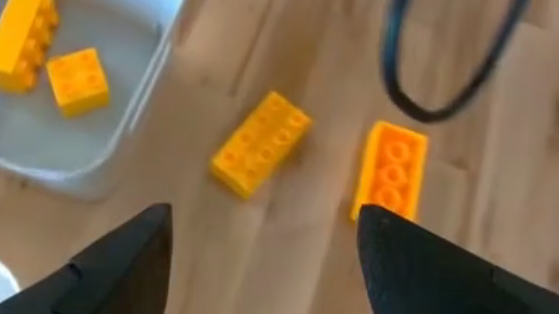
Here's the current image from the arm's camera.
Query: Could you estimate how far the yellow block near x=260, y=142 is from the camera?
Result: The depth is 29.4 cm.
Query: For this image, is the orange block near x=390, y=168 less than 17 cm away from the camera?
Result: No.
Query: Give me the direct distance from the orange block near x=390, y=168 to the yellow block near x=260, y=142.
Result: About 8.2 cm.
